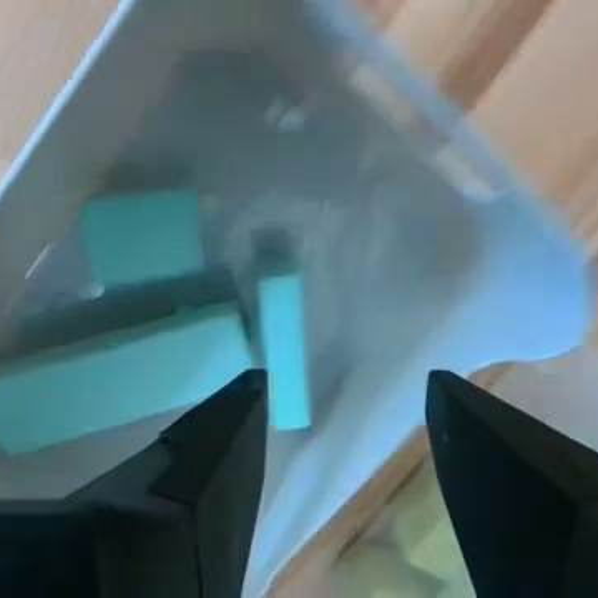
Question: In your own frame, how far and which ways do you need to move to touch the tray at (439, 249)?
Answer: Right by 4.3 centimeters, up by 0.1 centimeters, forward by 11.7 centimeters

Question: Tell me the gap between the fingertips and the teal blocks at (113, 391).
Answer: About 12.1 centimeters

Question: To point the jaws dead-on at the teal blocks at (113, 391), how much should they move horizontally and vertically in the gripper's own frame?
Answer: Left by 8.2 centimeters, down by 4.2 centimeters

